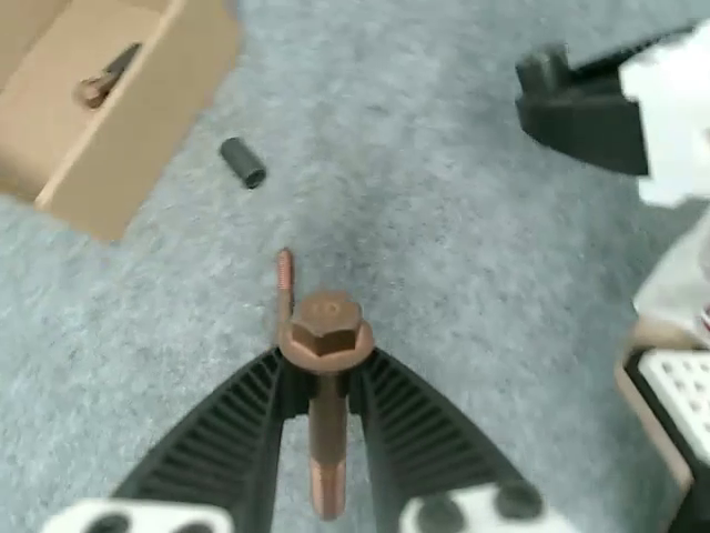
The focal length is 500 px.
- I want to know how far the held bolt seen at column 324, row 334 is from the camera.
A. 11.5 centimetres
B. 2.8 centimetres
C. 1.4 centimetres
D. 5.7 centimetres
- A
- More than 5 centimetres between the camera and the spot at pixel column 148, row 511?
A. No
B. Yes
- B
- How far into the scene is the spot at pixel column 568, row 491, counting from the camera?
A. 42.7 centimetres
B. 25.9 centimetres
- B
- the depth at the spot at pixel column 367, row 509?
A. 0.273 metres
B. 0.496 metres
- A
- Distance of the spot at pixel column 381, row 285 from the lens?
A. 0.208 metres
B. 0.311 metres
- B
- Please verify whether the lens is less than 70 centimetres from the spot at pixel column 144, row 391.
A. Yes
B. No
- A
